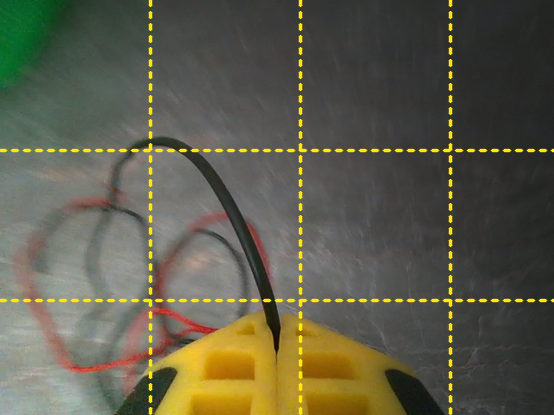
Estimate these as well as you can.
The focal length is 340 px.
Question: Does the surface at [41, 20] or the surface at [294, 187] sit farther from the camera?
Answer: the surface at [41, 20]

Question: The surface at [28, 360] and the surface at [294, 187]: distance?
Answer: about 24.2 cm

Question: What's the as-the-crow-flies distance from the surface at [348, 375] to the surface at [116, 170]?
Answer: about 27.9 cm

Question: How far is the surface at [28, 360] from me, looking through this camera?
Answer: about 25.6 cm

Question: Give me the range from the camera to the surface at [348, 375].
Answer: about 7.1 cm

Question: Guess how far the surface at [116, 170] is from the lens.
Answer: about 29.3 cm

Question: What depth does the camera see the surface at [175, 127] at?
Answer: about 29.5 cm

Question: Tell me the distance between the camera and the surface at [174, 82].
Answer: about 31.0 cm

